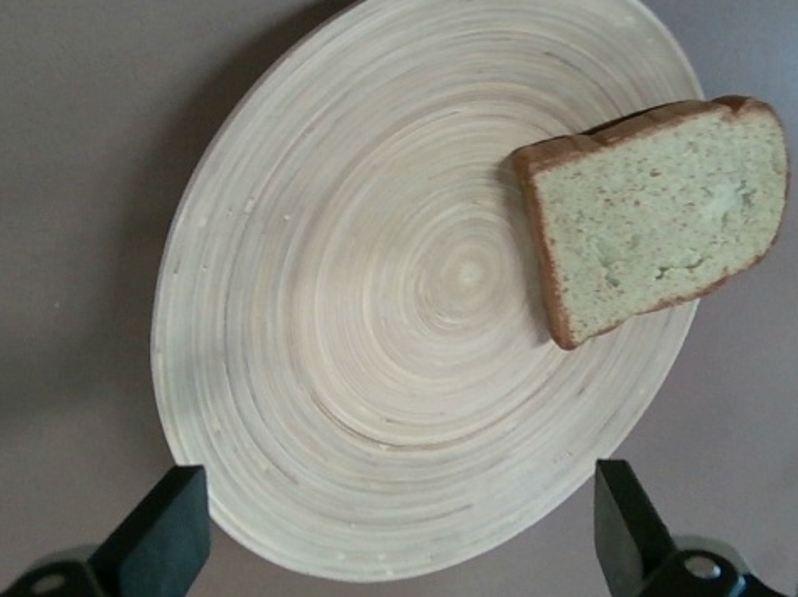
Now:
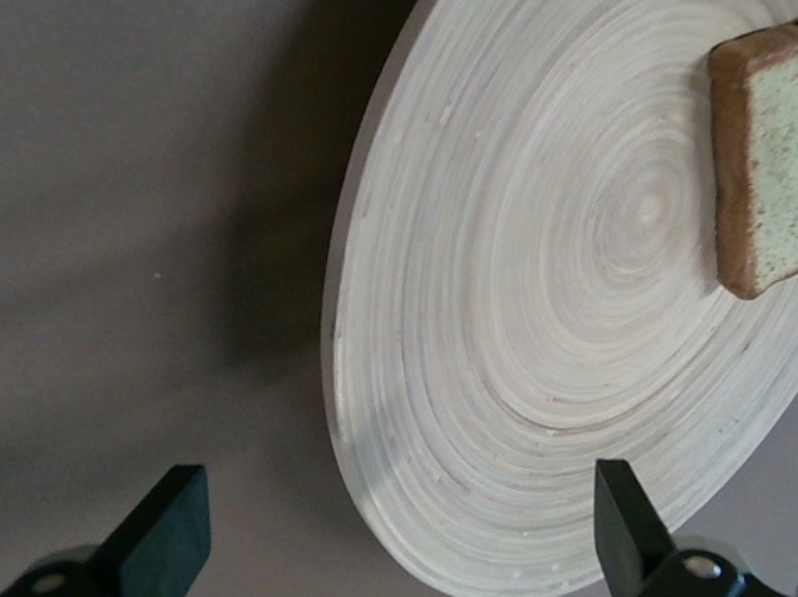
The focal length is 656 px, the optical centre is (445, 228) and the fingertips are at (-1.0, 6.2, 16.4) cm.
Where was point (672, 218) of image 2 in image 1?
[494, 281]
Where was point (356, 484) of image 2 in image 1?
[179, 459]
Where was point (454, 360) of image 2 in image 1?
[282, 379]
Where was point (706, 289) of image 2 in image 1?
[538, 340]
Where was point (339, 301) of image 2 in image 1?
[157, 328]
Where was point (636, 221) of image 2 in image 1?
[458, 282]
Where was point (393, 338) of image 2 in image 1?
[217, 357]
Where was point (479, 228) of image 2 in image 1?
[300, 283]
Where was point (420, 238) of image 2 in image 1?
[238, 288]
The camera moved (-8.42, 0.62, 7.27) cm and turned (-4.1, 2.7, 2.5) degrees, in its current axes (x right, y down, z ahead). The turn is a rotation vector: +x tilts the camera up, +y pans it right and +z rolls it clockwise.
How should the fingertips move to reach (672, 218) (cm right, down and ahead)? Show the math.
Same point in image 1: (494, 281)
Lens distortion: small
Corrected for the turn = (494, 281) rotated by (4.1, -2.7, -2.5) degrees = (464, 232)
Parallax in x = 464 − 672 = -208 px
Pixels from centre = 464 − 445 = 19 px
Depth = (focal length × move right − pixels from centre × move ahead) / parallax = (656 × (-8.42) − 19 × 7.27) / (-208) = (-5523.52 − 138.13) / (-208) = -5661.65 / (-208) = 27.2 cm
Right of the camera = (x − centre x) × depth / focal length = (672 − 445) × 27.2 / 656 = 9.4 cm
Down from the camera = (y − centre y) × depth / focal length = (218 − 228) × 27.2 / 656 = -0.4 cm
Offset = (right, down, depth) − fingertips = (9.4, -0.4, 27.2) − (-1.0, 6.2, 16.4) = (10.4, -6.6, 10.8) cm
Is that point where the fingertips would close? no
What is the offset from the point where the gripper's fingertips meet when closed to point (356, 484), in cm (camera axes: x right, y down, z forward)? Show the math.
Same point in image 1: (179, 459)
Lens distortion: small
Corrected for the turn = (179, 459) rotated by (4.1, -2.7, -2.5) degrees = (158, 423)
Parallax in x = 158 − 356 = -198 px
Pixels from centre = 158 − 445 = -287 px
Depth = (focal length × move right − pixels from centre × move ahead) / parallax = (656 × (-8.42) − (-287) × 7.27) / (-198) = (-5523.52 − (-2086.49)) / (-198) = -3437.03 / (-198) = 17.4 cm
Right of the camera = (x − centre x) × depth / focal length = (356 − 445) × 17.4 / 656 = -2.4 cm
Down from the camera = (y − centre y) × depth / focal length = (484 − 228) × 17.4 / 656 = 6.8 cm
Offset = (right, down, depth) − fingertips = (-2.4, 6.8, 17.4) − (-1.0, 6.2, 16.4) = (-1.4, 0.6, 1.0) cm
Is that point where the fingertips would close? maybe
